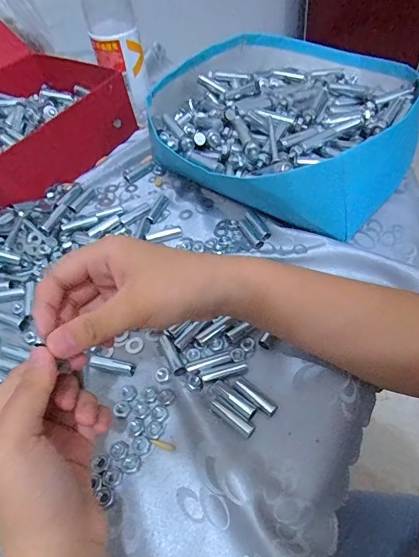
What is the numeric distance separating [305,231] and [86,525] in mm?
317

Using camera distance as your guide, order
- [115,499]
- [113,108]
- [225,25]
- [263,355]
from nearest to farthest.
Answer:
1. [115,499]
2. [263,355]
3. [113,108]
4. [225,25]

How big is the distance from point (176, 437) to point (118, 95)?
0.452 meters

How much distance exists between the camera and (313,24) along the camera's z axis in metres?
2.020

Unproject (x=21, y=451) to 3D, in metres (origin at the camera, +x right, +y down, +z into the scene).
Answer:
(-0.087, 0.081, 0.174)

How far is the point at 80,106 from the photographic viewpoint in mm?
505

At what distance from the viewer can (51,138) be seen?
1.610ft

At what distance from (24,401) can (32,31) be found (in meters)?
0.714

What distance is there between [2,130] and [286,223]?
0.353m

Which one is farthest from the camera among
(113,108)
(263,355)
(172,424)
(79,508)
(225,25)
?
(225,25)

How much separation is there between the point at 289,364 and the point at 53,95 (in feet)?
1.663

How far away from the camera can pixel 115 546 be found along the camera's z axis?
0.786 ft

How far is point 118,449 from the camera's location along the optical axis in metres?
0.280

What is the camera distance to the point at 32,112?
493 millimetres

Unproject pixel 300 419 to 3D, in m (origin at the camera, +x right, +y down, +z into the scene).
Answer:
(0.071, 0.110, 0.280)

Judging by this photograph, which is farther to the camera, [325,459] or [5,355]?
[5,355]

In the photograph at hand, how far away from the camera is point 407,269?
349 millimetres

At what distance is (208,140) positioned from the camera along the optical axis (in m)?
0.400

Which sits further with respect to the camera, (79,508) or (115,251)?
(115,251)

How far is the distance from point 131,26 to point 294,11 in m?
1.664

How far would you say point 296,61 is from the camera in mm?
525

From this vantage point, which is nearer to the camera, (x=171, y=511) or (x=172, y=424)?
(x=171, y=511)

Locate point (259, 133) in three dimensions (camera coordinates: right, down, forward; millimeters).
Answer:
(53, -146, 397)
